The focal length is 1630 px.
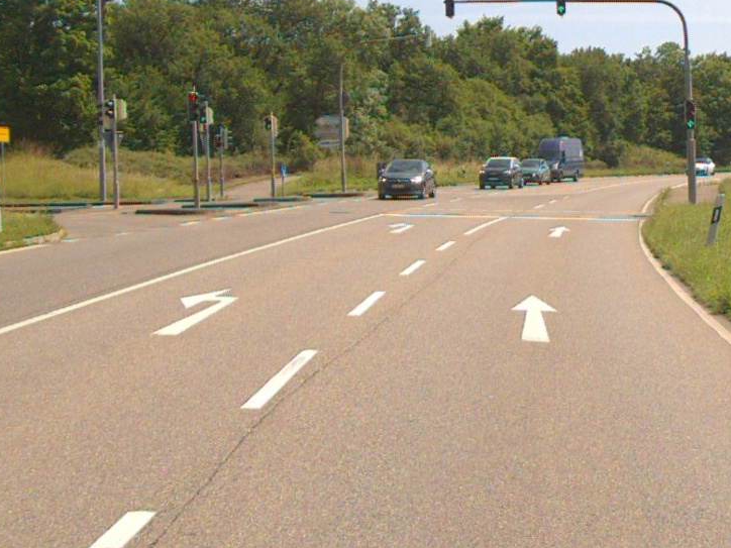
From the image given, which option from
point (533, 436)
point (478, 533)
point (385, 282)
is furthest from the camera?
point (385, 282)

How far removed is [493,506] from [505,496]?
0.75 feet

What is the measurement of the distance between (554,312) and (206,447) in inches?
337

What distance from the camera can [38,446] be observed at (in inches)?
355

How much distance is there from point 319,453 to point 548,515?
188cm

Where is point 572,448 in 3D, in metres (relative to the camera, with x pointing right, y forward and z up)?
(1.13, 8.90, -0.91)

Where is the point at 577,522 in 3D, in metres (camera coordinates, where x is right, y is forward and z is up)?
(0.92, 7.09, -1.03)

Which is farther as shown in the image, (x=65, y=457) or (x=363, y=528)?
(x=65, y=457)

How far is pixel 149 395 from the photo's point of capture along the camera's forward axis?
10877 millimetres

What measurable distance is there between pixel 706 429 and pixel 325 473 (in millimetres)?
2606

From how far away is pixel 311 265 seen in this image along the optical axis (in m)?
23.9

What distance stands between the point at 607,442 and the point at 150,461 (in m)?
2.49

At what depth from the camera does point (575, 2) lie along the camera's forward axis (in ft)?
157

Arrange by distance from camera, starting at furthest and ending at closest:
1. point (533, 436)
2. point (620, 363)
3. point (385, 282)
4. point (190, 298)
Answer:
1. point (385, 282)
2. point (190, 298)
3. point (620, 363)
4. point (533, 436)

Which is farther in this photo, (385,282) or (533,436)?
(385,282)

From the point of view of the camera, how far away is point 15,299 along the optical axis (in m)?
18.5

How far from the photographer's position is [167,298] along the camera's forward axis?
18465 mm

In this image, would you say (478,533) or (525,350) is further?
(525,350)

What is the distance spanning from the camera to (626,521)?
23.3 feet

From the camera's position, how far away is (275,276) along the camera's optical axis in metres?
21.8

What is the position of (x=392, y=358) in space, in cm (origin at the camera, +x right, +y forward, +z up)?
(21, 1284, -63)

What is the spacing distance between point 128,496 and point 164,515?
0.46 metres

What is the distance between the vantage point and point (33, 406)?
1042 cm
